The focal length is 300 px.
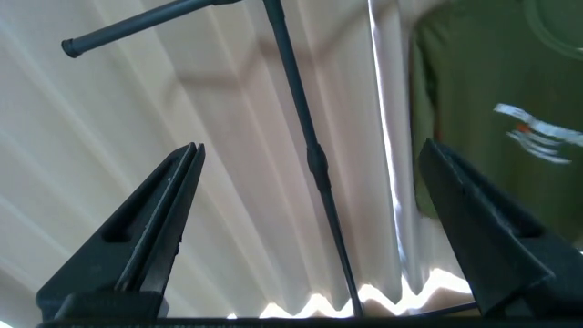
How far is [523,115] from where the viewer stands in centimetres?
52.1

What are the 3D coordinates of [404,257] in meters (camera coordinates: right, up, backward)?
(0.387, -0.313, -0.987)

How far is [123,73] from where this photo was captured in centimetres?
62.2

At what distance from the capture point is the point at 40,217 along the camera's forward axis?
837 millimetres

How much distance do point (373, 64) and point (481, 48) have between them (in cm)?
18.5

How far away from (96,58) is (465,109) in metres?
0.748

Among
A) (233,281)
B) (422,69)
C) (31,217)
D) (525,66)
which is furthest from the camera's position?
(233,281)

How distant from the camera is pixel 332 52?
2.046ft

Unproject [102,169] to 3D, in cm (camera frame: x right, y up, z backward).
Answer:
(-46.1, -1.6, -74.8)

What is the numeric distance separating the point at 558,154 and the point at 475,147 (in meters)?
0.137

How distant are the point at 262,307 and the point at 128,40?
1.045m

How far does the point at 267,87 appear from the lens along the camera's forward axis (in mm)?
617

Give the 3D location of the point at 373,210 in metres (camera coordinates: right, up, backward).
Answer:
(0.250, -0.140, -0.872)

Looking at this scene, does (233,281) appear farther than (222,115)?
Yes

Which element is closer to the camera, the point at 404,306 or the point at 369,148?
the point at 369,148

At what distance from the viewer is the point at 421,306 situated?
3.531 ft

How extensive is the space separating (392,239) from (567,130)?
0.541 m

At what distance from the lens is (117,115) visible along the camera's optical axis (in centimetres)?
66.5

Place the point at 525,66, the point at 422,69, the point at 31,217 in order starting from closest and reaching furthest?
the point at 525,66, the point at 422,69, the point at 31,217

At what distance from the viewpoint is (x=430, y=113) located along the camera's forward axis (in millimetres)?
677

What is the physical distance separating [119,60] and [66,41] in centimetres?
19.8

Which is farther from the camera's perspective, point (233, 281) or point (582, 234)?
point (233, 281)

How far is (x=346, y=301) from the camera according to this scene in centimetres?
114.3
